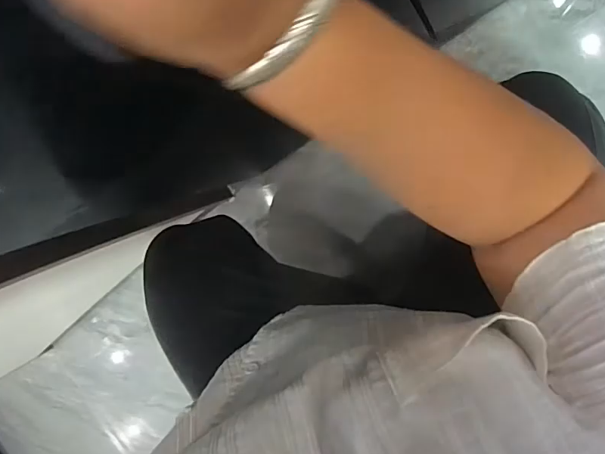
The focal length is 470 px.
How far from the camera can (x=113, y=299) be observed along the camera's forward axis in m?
1.20

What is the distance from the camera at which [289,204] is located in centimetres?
84.2

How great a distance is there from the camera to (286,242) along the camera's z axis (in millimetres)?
847

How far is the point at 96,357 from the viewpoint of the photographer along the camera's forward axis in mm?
1264

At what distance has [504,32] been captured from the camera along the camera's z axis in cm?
69.4

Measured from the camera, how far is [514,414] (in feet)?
0.56

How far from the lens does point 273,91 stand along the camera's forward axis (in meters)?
0.17

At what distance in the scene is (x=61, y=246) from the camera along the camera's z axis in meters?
0.54

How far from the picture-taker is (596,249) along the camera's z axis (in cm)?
20.1

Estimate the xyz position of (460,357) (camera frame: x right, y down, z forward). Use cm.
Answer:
(7.4, 6.1, 20.5)

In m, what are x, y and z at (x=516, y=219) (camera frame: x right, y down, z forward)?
(0.113, -0.004, 0.229)

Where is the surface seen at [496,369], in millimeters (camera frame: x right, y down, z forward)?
(90, 66, 195)
